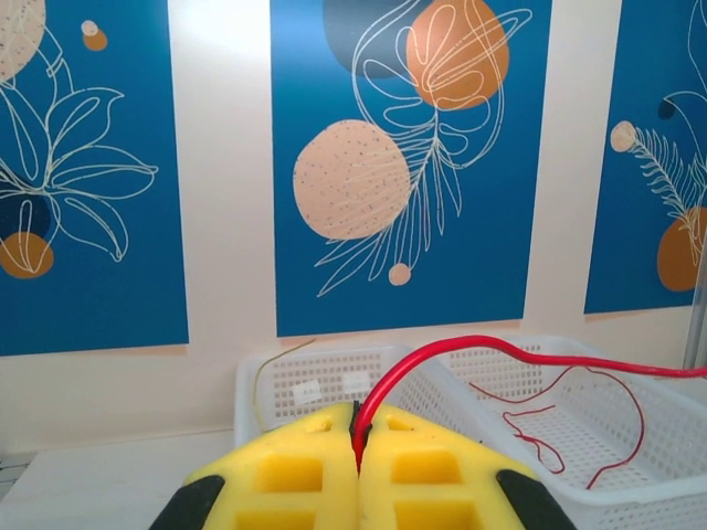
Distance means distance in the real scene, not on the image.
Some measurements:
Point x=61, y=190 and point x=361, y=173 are 39.0 centimeters apart.
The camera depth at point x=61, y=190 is 54.0 centimeters.
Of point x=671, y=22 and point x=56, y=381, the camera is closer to point x=56, y=381.
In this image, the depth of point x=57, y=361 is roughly 57.9 centimeters.
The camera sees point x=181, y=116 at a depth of 55.6 centimeters.
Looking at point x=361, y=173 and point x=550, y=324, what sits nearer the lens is point x=361, y=173.
